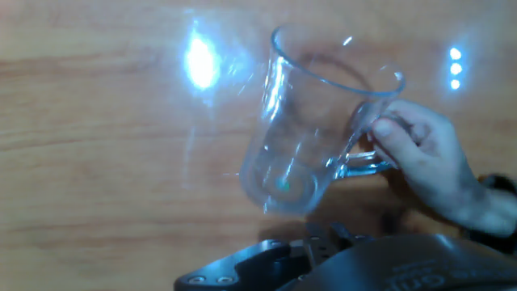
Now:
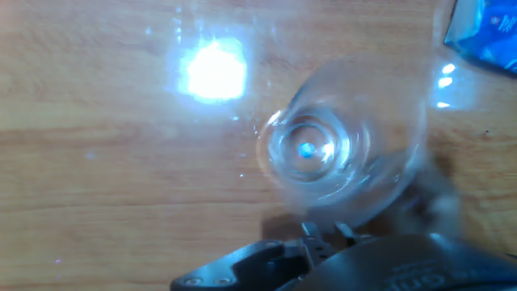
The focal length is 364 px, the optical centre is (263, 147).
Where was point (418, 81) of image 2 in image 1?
out of view
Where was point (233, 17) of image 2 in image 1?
out of view
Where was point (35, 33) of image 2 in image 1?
out of view
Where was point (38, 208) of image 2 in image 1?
[53, 144]
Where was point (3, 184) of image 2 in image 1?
[15, 119]
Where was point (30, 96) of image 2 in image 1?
[42, 23]
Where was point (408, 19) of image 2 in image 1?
out of view
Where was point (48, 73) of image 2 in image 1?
out of view
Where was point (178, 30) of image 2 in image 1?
out of view
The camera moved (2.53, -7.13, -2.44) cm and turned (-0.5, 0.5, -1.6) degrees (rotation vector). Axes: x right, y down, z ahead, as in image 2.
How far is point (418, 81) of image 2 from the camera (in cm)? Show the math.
In image 1: out of view, so can't triangulate
Estimated depth ≈ 36.2 cm
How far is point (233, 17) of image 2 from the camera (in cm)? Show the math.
In image 1: out of view, so can't triangulate
Estimated depth ≈ 35.2 cm
